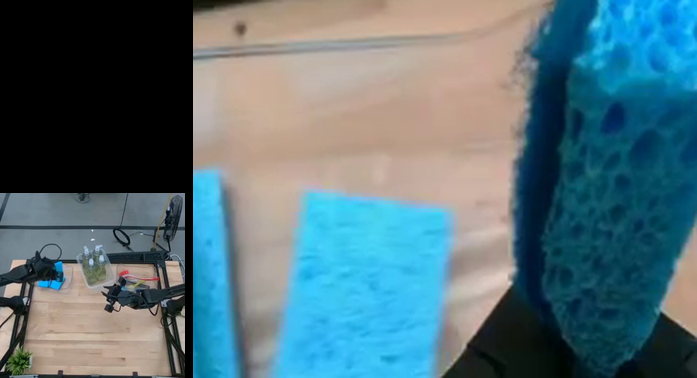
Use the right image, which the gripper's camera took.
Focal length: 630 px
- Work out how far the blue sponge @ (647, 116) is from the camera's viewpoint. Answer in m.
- The camera is 0.051 m from the blue sponge @ (647, 116).
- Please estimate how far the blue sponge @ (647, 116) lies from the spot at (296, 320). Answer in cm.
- Roughly 21.2 cm in a straight line.
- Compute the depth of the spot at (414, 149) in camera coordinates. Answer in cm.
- Roughly 29.0 cm from the viewpoint.
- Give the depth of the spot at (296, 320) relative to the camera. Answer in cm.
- That's 24.2 cm.
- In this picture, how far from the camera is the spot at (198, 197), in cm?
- Estimated at 25.0 cm.
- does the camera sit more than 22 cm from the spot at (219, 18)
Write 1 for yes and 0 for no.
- 1
